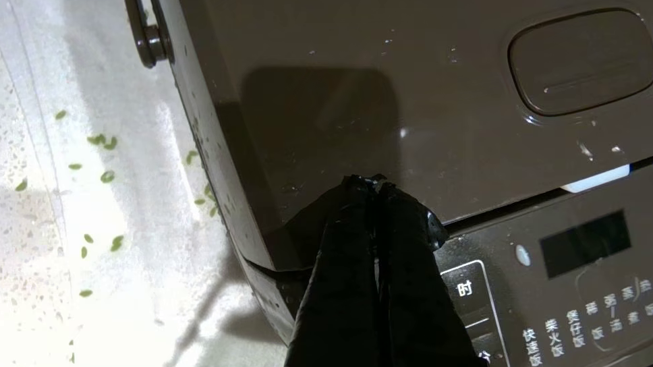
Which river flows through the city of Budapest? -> The Danube flows through Budapest.
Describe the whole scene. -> A black gripper reaches over a shiny brown appliance that looks like a rice cooker, with a control panel carrying Chinese labels and a dark display. The appliance sits beside a pale surface with small green marks, and bright light casts shadows across both.
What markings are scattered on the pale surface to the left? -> Small green leaf-like shapes
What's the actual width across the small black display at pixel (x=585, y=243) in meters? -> Roughly 0.015 m.
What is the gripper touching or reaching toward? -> The edge of a brown appliance
